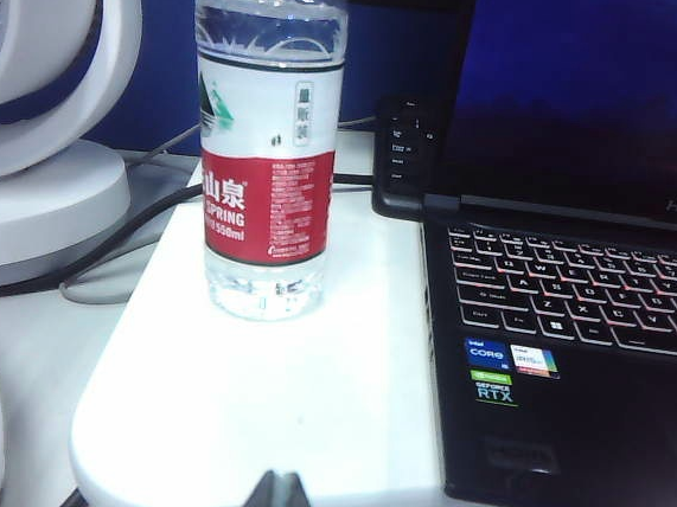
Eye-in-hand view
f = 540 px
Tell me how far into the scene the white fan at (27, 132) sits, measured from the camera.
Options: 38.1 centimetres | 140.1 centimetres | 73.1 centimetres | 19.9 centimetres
38.1 centimetres
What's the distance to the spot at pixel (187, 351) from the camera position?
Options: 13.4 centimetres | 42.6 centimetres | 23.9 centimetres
23.9 centimetres
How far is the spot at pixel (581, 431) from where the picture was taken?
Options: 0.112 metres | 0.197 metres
0.197 metres
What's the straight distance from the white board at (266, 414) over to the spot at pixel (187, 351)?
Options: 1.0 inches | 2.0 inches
2.0 inches
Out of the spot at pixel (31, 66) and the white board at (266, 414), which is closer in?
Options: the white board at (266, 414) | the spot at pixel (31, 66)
the white board at (266, 414)
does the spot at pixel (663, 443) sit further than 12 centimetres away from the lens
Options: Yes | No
Yes
